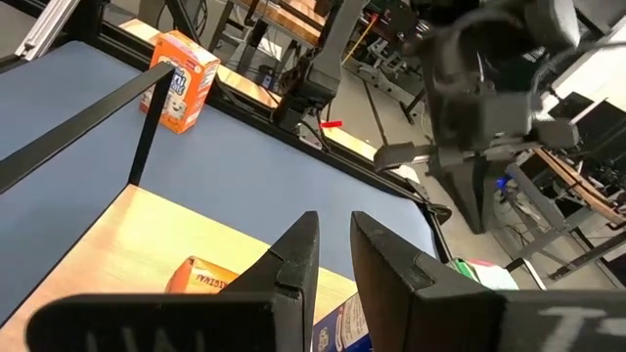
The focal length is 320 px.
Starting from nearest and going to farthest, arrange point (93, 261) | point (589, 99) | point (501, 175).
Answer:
point (93, 261) < point (501, 175) < point (589, 99)

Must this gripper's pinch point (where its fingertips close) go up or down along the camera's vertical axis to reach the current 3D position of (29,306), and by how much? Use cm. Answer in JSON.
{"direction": "down", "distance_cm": 6.7}

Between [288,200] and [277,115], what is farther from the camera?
[277,115]

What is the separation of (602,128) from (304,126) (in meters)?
3.992

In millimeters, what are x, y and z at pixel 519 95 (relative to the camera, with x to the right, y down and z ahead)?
(163, -63, 249)

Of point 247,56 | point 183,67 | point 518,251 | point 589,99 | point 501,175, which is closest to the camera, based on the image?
point 501,175

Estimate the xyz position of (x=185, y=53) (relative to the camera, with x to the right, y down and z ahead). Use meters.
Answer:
(-0.166, -0.161, 0.419)

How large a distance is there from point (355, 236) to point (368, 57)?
187.29 inches

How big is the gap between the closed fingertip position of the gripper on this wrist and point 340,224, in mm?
421

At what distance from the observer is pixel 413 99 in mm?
4670

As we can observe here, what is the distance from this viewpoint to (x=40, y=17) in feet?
1.511

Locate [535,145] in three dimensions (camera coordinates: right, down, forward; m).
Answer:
(0.215, -0.029, 0.304)

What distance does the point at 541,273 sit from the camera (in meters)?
3.056

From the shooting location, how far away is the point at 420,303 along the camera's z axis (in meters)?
0.056

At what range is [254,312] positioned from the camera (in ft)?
0.114

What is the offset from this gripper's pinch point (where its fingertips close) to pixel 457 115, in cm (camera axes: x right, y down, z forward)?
(12.2, -7.3, 18.2)

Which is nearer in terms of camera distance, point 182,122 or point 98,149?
point 98,149

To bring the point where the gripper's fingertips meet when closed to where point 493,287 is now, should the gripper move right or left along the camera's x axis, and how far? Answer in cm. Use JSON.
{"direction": "right", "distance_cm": 15.0}

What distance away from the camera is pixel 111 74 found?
500mm

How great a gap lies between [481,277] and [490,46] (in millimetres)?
208

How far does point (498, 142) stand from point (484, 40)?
0.093 m

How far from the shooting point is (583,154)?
3270mm

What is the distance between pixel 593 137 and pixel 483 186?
4061 mm

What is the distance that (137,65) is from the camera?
1.794 ft

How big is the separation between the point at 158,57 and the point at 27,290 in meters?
0.311

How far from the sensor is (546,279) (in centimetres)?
300.2

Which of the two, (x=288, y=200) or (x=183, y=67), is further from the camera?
(x=288, y=200)
